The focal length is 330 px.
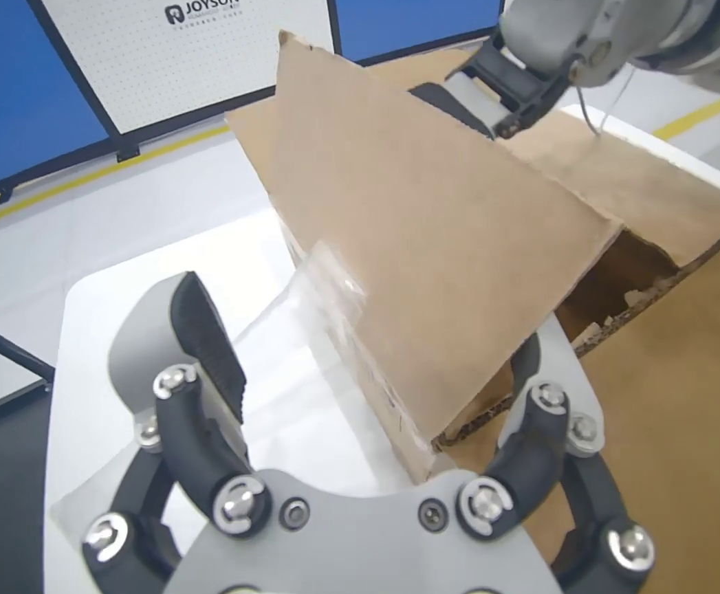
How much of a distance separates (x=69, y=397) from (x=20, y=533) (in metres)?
0.332

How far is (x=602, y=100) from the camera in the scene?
1817 millimetres

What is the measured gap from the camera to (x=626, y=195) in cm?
23.4

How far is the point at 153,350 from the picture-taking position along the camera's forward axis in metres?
0.080

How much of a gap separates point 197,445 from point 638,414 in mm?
182

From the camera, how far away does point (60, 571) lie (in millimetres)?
262

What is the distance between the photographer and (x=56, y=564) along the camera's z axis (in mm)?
264

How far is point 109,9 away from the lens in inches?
57.98

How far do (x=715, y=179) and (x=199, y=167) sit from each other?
2003mm

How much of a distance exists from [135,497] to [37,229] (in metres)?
2.180

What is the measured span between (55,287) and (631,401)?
178.0 centimetres

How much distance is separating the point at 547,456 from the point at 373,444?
0.259 metres

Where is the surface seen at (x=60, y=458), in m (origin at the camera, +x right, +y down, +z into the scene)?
(-0.298, 0.161, 0.318)

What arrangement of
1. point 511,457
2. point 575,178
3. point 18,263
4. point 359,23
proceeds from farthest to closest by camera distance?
1. point 359,23
2. point 18,263
3. point 575,178
4. point 511,457

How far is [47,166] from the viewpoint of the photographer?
1789 millimetres

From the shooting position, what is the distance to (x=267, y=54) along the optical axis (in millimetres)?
1948

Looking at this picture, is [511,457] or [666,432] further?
[666,432]

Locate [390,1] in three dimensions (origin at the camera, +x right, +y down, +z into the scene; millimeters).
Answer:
(195, -1964, 2018)

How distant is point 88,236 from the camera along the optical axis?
1.474 metres

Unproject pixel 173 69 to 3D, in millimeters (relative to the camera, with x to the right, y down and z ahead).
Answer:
(-1077, -1306, 1782)

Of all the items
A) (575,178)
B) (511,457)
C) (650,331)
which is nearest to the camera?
(511,457)

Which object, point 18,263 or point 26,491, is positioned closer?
point 26,491
